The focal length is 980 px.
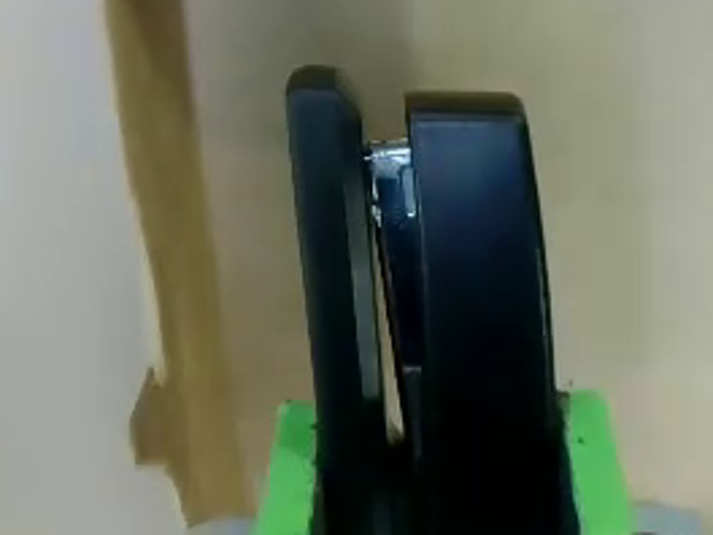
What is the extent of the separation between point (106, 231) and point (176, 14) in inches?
2.62

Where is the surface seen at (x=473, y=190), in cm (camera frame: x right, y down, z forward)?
(1.6, -1.0, 13.1)

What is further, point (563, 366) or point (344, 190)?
point (563, 366)

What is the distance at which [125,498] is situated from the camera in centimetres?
30.0

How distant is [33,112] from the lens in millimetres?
268

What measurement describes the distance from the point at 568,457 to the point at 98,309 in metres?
0.19

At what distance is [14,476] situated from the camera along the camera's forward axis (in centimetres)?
29.9

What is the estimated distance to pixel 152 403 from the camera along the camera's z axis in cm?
20.6

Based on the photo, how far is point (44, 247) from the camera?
0.28m

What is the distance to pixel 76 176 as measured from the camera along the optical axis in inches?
10.74

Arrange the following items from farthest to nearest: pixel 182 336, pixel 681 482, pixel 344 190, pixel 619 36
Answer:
pixel 681 482
pixel 619 36
pixel 182 336
pixel 344 190

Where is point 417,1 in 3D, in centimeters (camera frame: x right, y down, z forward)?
(1.6, -7.2, 25.8)

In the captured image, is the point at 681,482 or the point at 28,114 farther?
the point at 681,482

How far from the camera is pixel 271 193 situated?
0.27 m

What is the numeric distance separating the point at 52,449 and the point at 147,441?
4.15 inches

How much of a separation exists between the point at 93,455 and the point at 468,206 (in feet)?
0.67

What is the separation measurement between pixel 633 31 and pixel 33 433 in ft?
0.71

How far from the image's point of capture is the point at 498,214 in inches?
5.18

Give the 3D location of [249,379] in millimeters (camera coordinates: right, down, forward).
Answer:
(-32, 33, 288)

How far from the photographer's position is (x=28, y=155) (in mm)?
271

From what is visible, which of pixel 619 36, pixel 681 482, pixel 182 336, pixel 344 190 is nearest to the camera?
pixel 344 190

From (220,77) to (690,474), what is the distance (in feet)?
0.62

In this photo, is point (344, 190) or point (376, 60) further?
point (376, 60)
